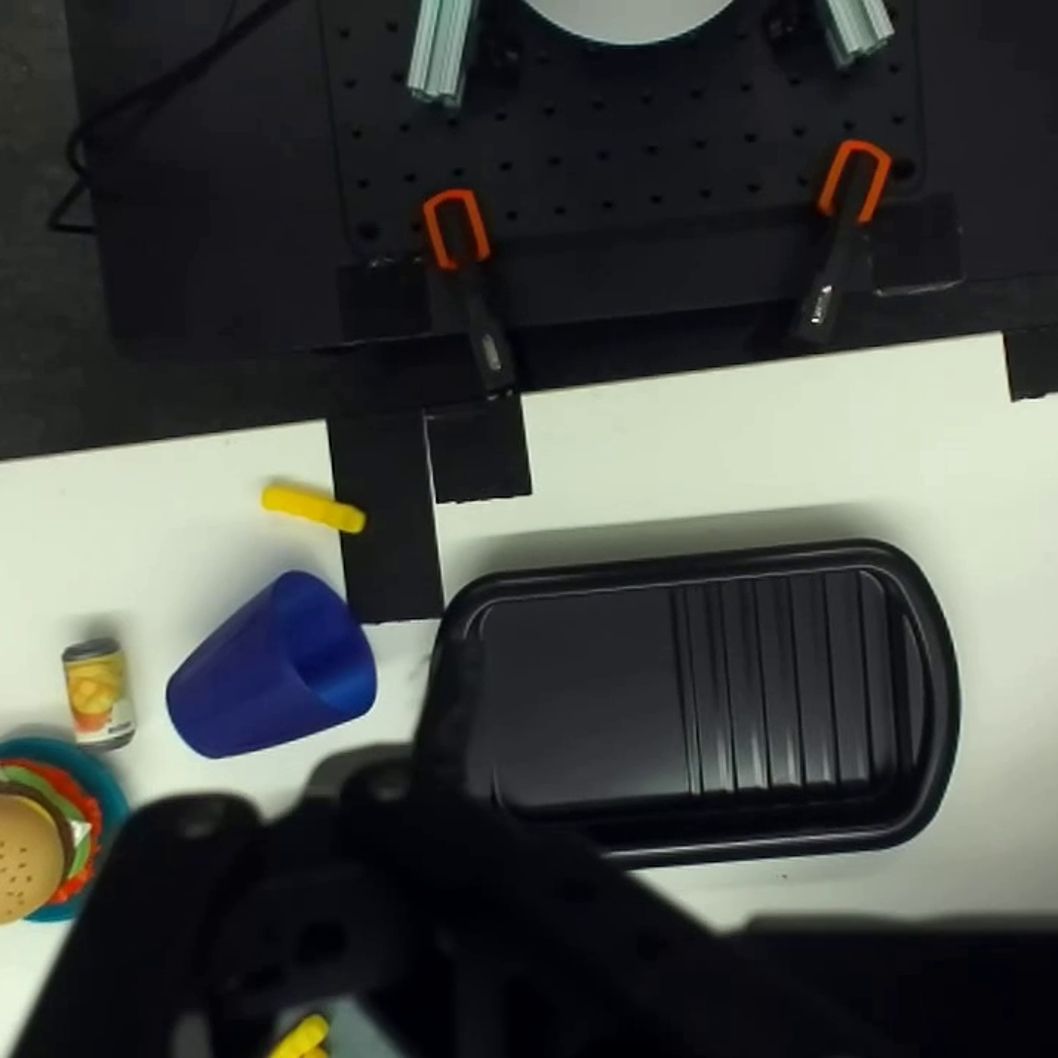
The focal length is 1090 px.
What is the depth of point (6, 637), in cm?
57.9
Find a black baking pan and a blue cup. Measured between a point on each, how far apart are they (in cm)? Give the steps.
Black baking pan: pixel (692, 706), depth ≈ 55.2 cm
Blue cup: pixel (271, 683), depth ≈ 50.4 cm
Offset across the image ≈ 20.1 cm
Depth offset = 55.2 − 50.4 = 4.8 cm
Straight-line distance = √(offset across the image² + depth offset²) = √(20.1² + 4.8²) = 20.7 cm
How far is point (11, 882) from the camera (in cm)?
53.1
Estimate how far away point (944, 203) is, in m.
0.563
